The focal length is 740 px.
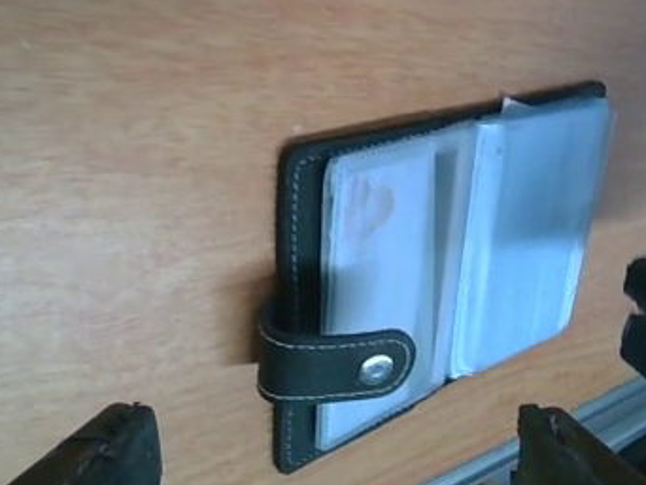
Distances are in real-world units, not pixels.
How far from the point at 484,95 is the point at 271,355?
0.366 feet

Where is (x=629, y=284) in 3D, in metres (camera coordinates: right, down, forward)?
(0.114, 0.015, 0.275)

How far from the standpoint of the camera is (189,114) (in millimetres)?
167

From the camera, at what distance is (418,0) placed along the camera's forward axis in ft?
0.663

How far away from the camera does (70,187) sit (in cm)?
15.4

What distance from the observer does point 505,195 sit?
244 millimetres

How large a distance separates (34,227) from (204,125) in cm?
4.4

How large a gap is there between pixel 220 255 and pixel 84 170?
4.4cm

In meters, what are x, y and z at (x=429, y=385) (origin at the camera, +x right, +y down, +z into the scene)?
(0.037, 0.049, 0.258)

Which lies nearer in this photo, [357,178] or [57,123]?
[57,123]

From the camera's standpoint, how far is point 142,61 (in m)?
0.154

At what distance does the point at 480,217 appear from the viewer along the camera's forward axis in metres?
0.241

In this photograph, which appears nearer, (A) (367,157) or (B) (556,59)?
(A) (367,157)

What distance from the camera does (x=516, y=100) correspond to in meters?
0.248

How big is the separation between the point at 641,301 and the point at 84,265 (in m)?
0.204

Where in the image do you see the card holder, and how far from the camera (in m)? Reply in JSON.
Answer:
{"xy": [442, 263], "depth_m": 0.238}

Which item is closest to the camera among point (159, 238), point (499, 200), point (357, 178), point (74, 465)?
point (74, 465)

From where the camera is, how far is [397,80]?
207mm
